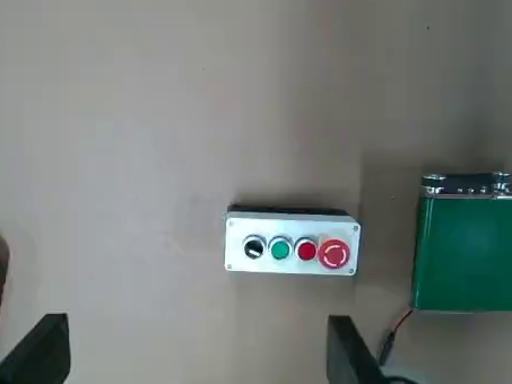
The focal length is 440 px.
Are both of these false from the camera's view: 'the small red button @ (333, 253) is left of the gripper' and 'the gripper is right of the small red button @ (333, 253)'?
yes
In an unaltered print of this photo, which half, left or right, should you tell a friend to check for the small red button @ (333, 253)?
right
